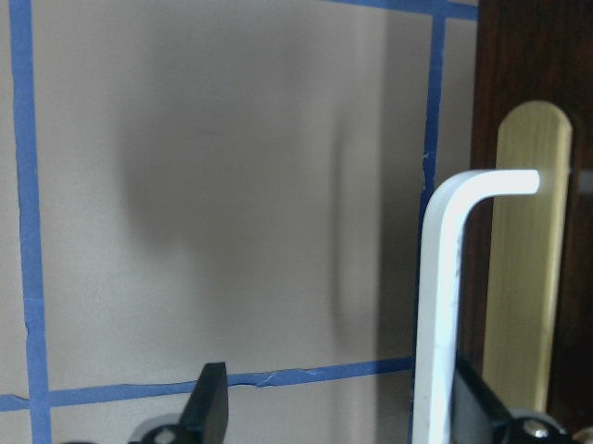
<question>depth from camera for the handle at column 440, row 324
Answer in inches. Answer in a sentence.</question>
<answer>From the lens, the handle at column 440, row 324 is about 5.2 inches away.</answer>
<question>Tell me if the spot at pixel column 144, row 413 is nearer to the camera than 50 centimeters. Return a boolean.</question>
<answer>true</answer>
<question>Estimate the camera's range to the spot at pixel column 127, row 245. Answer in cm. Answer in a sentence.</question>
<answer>The spot at pixel column 127, row 245 has a depth from the camera of 24.8 centimeters.</answer>
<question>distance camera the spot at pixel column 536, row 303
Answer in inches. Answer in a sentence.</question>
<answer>The camera sees the spot at pixel column 536, row 303 at a depth of 5.5 inches.</answer>
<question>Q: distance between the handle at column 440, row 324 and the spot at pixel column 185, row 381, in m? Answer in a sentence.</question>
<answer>Measured point to point, the handle at column 440, row 324 and the spot at pixel column 185, row 381 are 0.190 meters apart.</answer>
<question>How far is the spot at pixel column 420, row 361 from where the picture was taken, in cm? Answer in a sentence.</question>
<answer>The z-distance from the camera to the spot at pixel column 420, row 361 is 13.9 centimeters.</answer>
